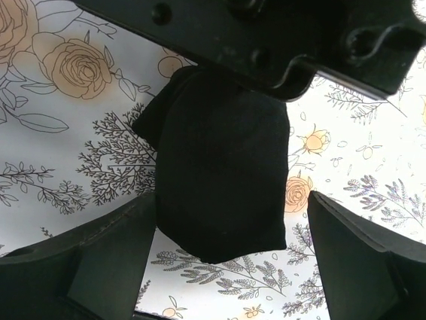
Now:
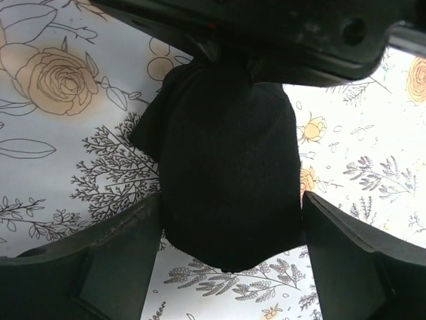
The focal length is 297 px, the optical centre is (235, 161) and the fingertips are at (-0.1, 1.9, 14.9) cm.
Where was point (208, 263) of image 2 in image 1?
[192, 254]
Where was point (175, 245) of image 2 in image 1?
[165, 233]
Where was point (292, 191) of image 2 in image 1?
[274, 195]
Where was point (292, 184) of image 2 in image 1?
[276, 189]
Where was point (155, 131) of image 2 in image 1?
[157, 122]
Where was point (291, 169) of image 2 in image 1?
[275, 174]
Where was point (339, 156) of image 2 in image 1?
[340, 171]
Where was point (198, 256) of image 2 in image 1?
[184, 246]
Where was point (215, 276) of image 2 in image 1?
[200, 266]
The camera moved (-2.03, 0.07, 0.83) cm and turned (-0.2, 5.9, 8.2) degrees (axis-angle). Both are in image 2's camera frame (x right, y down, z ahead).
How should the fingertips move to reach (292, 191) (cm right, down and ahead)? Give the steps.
Match in image 1: (274, 195)
Lens distortion: small
Corrected for the turn = (274, 195) rotated by (0.2, -5.9, -8.2) degrees = (248, 190)
Parallax in x = 248 - 292 = -44 px
Pixels from centre = 248 - 235 = 13 px
Depth = (focal length * move right - pixels from centre * move ahead) / parallax = (297 * (-2.03) - 13 * 0.83) / (-44) = (-602.91 - 10.79) / (-44) = -613.7 / (-44) = 13.9 cm
Right of the camera = (x - centre x) * depth / focal length = (292 - 235) * 13.9 / 297 = 2.7 cm
Down from the camera = (y - centre y) * depth / focal length = (191 - 161) * 13.9 / 297 = 1.4 cm
Offset = (right, down, depth) - fingertips = (2.7, 1.4, 13.9) - (-0.1, 1.9, 14.9) = (2.8, -0.5, -1.0) cm
Between the fingers? maybe
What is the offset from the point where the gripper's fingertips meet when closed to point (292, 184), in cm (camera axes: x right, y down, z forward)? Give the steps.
Match in image 1: (276, 189)
Lens distortion: small
Corrected for the turn = (276, 189) rotated by (0.2, -5.9, -8.2) degrees = (249, 184)
Parallax in x = 249 - 292 = -43 px
Pixels from centre = 249 - 235 = 14 px
Depth = (focal length * move right - pixels from centre * move ahead) / parallax = (297 * (-2.03) - 14 * 0.83) / (-43) = (-602.91 - 11.62) / (-43) = -614.53 / (-43) = 14.3 cm
Right of the camera = (x - centre x) * depth / focal length = (292 - 235) * 14.3 / 297 = 2.7 cm
Down from the camera = (y - centre y) * depth / focal length = (184 - 161) * 14.3 / 297 = 1.1 cm
Offset = (right, down, depth) - fingertips = (2.7, 1.1, 14.3) - (-0.1, 1.9, 14.9) = (2.8, -0.8, -0.6) cm
Between the fingers? maybe
